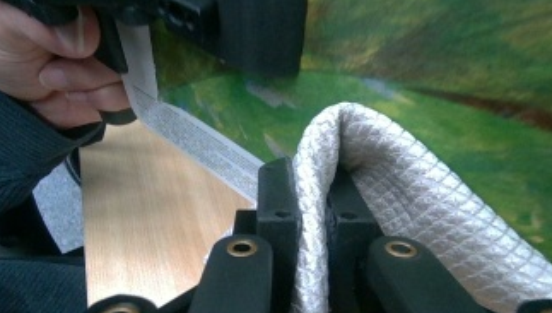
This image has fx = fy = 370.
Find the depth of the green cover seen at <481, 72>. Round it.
7 cm

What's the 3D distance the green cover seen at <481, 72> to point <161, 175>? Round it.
25 cm

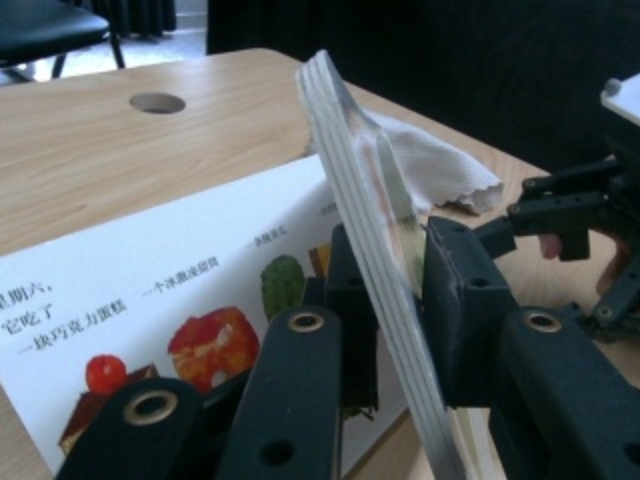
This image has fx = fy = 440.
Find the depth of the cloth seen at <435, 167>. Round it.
35 cm

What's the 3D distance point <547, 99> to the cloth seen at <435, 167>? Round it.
98 cm

